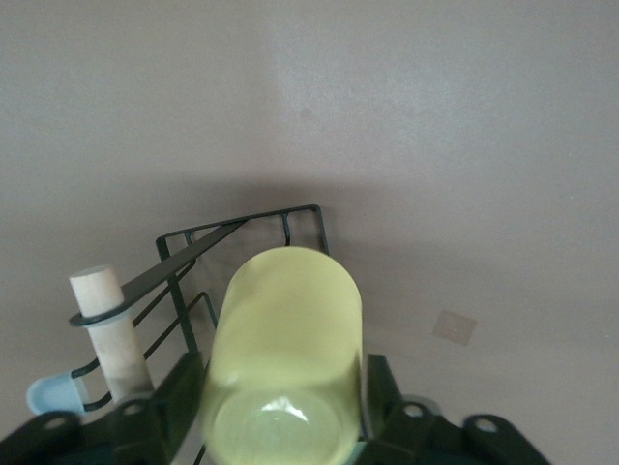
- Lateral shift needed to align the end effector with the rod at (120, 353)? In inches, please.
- 2.2 in left
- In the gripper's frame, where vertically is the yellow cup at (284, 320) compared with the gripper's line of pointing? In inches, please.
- 1.0 in up
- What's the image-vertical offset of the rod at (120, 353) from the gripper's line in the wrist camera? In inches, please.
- 0.9 in up
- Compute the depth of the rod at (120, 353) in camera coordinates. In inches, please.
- 5.0 in
